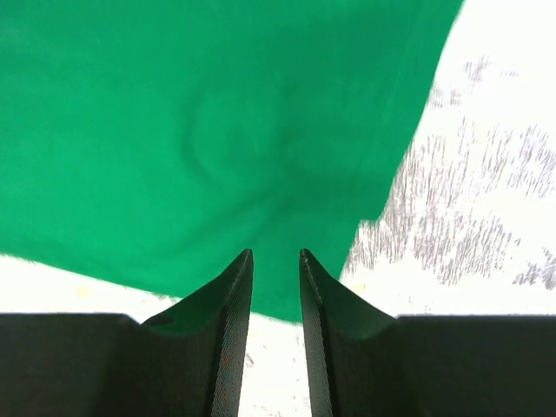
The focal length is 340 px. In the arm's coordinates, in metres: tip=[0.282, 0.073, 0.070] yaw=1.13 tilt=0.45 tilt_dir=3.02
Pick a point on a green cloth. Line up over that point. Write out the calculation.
Green cloth: pixel (180, 134)
Where the gripper would land: (291, 202)
Offset right in the image ≈ -0.063 m
Offset up in the image ≈ 0.039 m
Image right, in the arm's axes = (cos(yaw), sin(yaw)) = (cos(1.13), sin(1.13)) = (0.427, 0.904)
Image up, in the arm's axes = (-sin(yaw), cos(yaw)) = (-0.904, 0.427)
Move = offset right * image right + offset up * image up = -0.063 * (0.427, 0.904) + 0.039 * (-0.904, 0.427) = (-0.062, -0.040) m
New position = tip + move = (0.282, 0.073) + (-0.062, -0.040) = (0.220, 0.033) m
Distance to move = sqrt((-0.062)^2 + (-0.040)^2) = 0.074 m
Already lined up (within 0.02 m)? 0.074 >= 0.02, so no
